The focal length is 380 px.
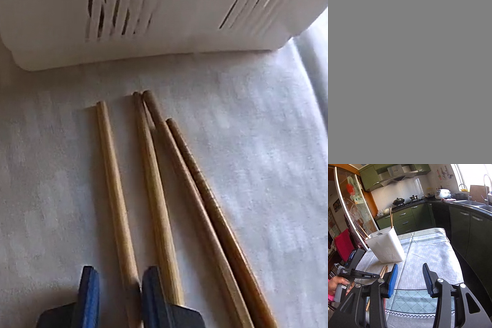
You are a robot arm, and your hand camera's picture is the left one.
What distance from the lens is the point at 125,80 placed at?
15.4 cm

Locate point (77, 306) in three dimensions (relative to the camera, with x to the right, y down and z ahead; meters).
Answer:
(-0.022, 0.038, 0.094)

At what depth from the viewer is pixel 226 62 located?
0.17 meters

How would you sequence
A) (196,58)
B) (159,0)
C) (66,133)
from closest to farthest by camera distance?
(159,0)
(66,133)
(196,58)

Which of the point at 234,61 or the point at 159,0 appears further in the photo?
the point at 234,61

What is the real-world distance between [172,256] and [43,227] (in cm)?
4.8

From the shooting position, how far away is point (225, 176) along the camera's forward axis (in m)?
0.15

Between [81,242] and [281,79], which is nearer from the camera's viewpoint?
[81,242]

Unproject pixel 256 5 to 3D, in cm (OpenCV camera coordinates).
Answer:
(3.6, -6.1, 13.3)

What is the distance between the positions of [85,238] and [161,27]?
8.4 cm

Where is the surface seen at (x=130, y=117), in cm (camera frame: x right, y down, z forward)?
(-1.3, -1.8, 14.9)

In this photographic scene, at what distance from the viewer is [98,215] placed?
135mm

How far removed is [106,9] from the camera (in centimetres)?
11.9

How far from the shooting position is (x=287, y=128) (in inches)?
6.56

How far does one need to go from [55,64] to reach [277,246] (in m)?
0.12

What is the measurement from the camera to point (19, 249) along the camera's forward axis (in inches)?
4.89

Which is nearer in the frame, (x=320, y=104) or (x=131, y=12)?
(x=131, y=12)

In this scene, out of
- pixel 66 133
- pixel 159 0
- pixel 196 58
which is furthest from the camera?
pixel 196 58

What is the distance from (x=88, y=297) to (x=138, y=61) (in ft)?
0.33

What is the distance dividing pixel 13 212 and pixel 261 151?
104 mm

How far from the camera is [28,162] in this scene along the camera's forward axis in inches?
5.28

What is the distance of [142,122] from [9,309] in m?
0.09

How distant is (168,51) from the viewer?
0.16 meters
